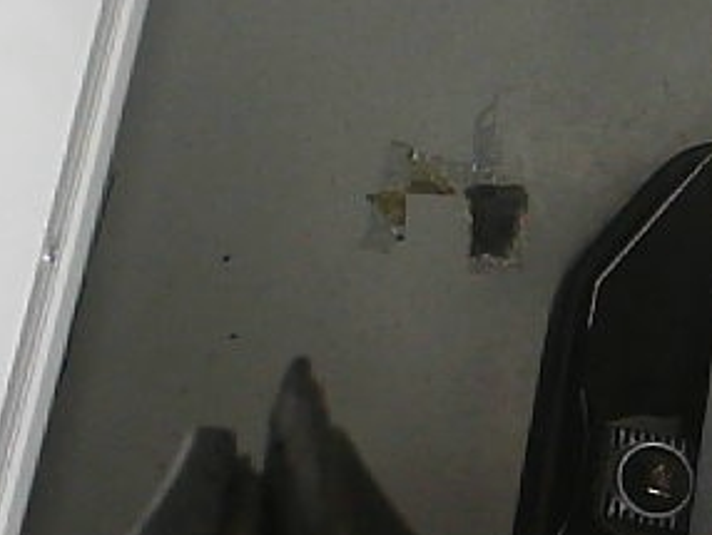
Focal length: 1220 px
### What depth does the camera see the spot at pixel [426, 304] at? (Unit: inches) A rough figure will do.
41 inches

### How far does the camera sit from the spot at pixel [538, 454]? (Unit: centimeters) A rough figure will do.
98 centimeters

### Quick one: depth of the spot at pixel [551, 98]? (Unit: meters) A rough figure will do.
1.07 meters

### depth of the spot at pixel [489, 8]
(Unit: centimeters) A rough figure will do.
108 centimeters

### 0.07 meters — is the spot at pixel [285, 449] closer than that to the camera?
no

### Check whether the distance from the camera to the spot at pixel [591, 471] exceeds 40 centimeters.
yes

